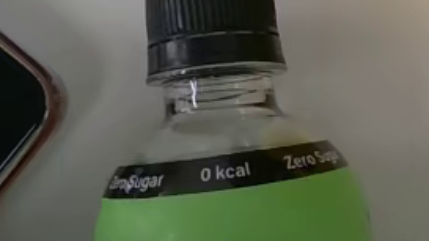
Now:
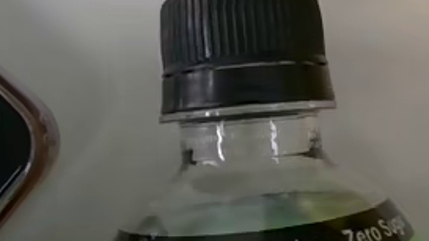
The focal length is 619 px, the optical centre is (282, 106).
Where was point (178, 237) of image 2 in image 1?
[158, 163]
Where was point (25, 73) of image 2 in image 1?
[40, 54]
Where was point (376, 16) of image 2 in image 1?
[330, 0]
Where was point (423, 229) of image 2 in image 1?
[373, 177]
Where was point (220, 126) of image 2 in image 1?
[194, 83]
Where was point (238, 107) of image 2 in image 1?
[205, 67]
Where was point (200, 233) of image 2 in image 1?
[174, 160]
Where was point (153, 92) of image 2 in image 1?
[145, 67]
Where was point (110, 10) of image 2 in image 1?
[109, 1]
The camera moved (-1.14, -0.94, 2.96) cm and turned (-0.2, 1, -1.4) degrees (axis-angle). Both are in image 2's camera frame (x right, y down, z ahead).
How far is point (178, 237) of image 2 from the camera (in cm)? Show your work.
Match in image 1: (158, 163)
Lens distortion: small
Corrected for the turn = (158, 163) rotated by (0.2, -1, 1.4) degrees = (145, 158)
Disparity in y = 158 - 237 = -79 px
Pixels from centre = 158 - 106 = 52 px
Depth = (focal length * move down - pixels from centre * move ahead) / disparity = (619 * (-0.94) - 52 * 2.96) / (-79) = (-581.86 - 153.92) / (-79) = -735.78 / (-79) = 9.3 cm
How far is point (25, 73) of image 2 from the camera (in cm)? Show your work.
Match in image 1: (40, 54)
Lens distortion: small
Corrected for the turn = (40, 54) rotated by (0.2, -1, 1.4) degrees = (29, 45)
Disparity in y = 45 - 73 = -28 px
Pixels from centre = 45 - 106 = -61 px
Depth = (focal length * move down - pixels from centre * move ahead) / disparity = (619 * (-0.94) - (-61) * 2.96) / (-28) = (-581.86 - (-180.56)) / (-28) = -401.3 / (-28) = 14.3 cm
